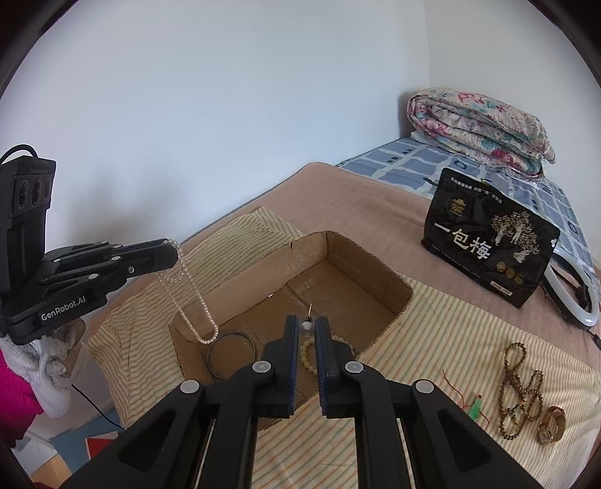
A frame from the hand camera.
Q1. Is it the spot at pixel (x=252, y=205) or the spot at pixel (x=280, y=300) that's farther from the camera?
A1. The spot at pixel (x=252, y=205)

Q2. Camera distance of the spot at pixel (x=325, y=91)?
A2. 0.539 m

Q3. does the camera sit more than 0.2 m from the spot at pixel (x=271, y=99)
A3. Yes

Q4. Compute the depth of the spot at pixel (x=324, y=434) in camera coordinates.
A4. 0.194 m

Q5. For this image, determine the depth of the spot at pixel (x=327, y=250).
A5. 0.357 m

Q6. distance the spot at pixel (x=327, y=250) and the spot at pixel (x=280, y=300)
A6. 0.106 m

